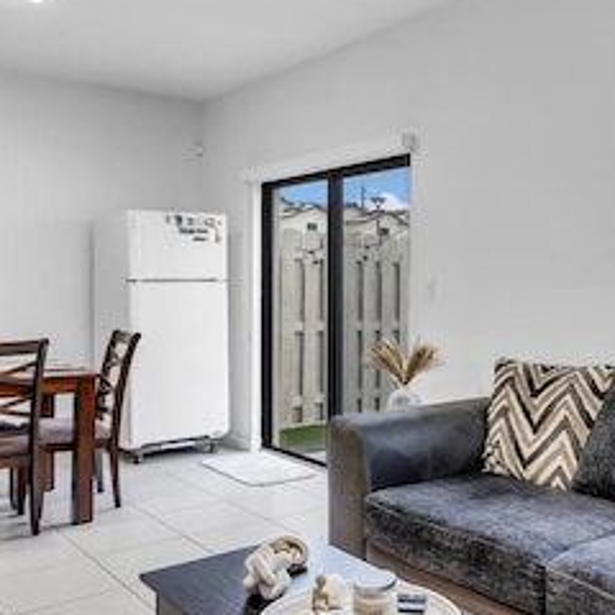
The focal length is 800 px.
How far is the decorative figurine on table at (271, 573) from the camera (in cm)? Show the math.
Edge pixels: (303, 540), (247, 596)
Physical size ≈ 18.2 cm
Size in pixels = √((303 − 247)² + (596 − 540)²) = 79 px
Distance from the camera = focal length × physical size / size in pixels = 800 × 18.2 / 79 = 184.3 cm
